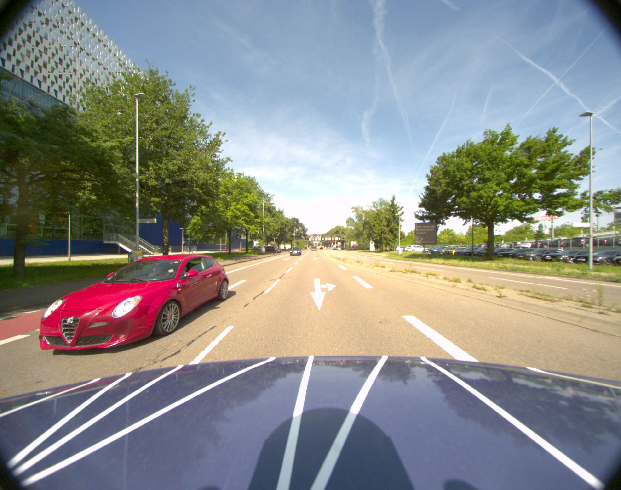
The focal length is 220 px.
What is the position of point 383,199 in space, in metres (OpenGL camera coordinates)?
(21.62, 14.36, -65.22)

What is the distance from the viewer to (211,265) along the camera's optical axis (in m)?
6.23

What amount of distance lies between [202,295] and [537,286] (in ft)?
41.2

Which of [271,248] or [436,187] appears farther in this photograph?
[271,248]

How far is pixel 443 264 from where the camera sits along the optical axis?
2103cm

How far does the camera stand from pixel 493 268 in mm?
16357

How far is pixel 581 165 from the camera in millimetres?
18661

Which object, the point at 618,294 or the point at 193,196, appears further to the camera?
the point at 193,196

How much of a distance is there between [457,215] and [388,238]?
2597 centimetres

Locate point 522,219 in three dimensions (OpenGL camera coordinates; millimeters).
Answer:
(19036, 2506, -19700)

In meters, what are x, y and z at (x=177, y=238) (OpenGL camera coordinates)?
(-27.06, 1.85, -44.04)

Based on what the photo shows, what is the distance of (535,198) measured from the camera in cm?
2266

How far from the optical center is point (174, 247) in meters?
42.8

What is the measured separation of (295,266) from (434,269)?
10690 mm

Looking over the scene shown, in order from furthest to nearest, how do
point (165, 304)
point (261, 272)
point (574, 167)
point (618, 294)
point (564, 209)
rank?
point (564, 209), point (574, 167), point (261, 272), point (618, 294), point (165, 304)

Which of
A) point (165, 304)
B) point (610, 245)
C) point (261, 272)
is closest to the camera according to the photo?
point (165, 304)

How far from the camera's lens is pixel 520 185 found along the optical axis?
1837cm

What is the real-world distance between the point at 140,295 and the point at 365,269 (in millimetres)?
11362

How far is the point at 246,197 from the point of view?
35.4 metres

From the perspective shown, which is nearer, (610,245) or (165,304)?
(165,304)

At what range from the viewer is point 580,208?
19909mm

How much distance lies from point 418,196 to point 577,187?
12528 mm

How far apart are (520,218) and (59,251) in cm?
4656
